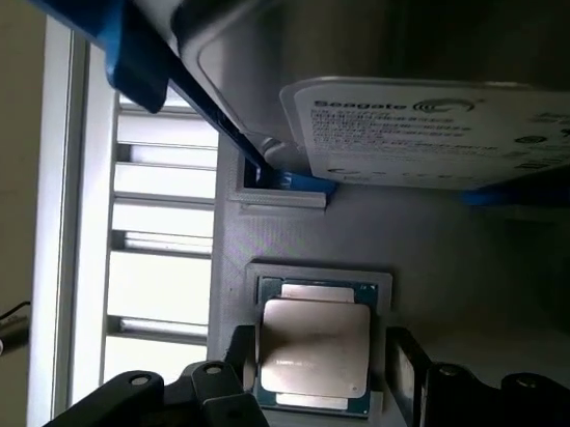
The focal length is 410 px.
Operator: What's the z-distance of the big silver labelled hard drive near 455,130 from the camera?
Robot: 0.067 m
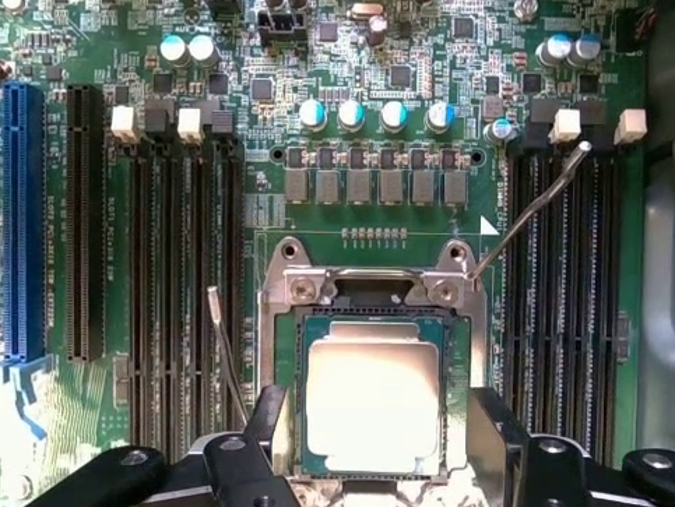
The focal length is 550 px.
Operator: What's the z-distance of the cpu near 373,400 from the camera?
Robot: 0.178 m
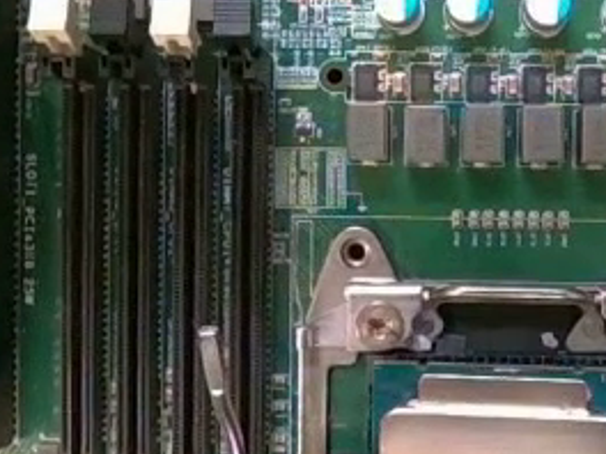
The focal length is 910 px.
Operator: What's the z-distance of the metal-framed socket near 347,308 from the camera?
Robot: 0.165 m
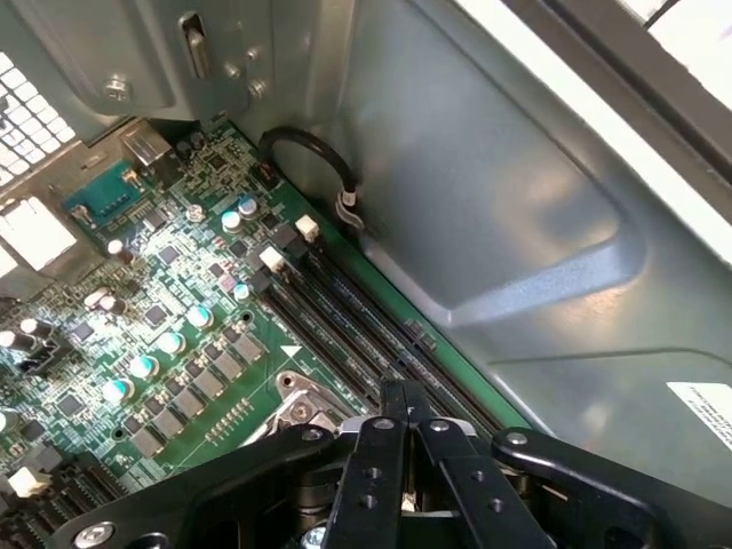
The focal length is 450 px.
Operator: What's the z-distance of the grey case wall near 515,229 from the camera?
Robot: 0.121 m
